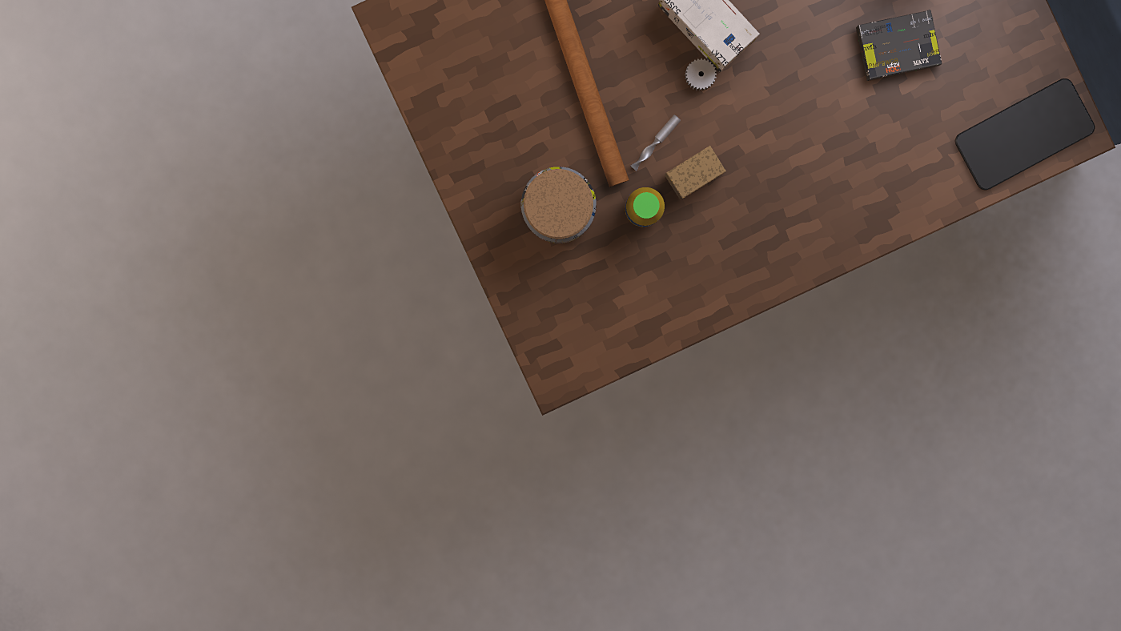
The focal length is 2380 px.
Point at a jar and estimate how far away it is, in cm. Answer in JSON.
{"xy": [558, 204], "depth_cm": 274.9}
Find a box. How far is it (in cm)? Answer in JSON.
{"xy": [695, 172], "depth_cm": 280.1}
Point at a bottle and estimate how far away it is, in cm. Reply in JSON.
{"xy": [644, 206], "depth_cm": 274.3}
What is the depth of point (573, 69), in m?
2.832
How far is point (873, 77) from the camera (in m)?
2.828
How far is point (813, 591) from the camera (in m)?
3.495
